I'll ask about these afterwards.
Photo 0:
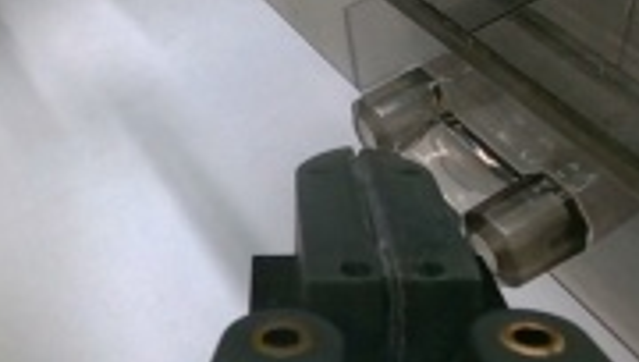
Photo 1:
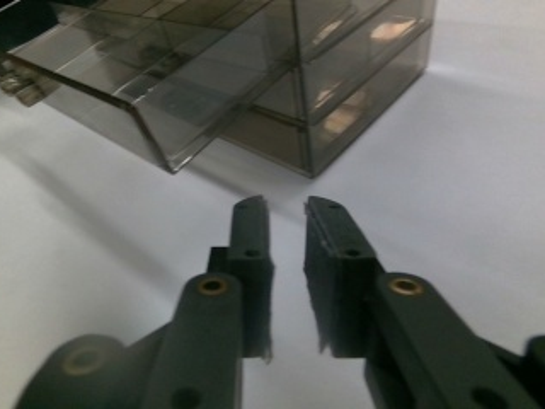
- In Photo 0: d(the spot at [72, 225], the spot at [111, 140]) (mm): 35
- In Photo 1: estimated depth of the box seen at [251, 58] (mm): 145
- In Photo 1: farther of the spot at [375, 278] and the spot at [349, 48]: spot at [349, 48]
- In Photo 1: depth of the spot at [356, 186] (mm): 205
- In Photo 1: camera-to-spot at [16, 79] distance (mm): 177
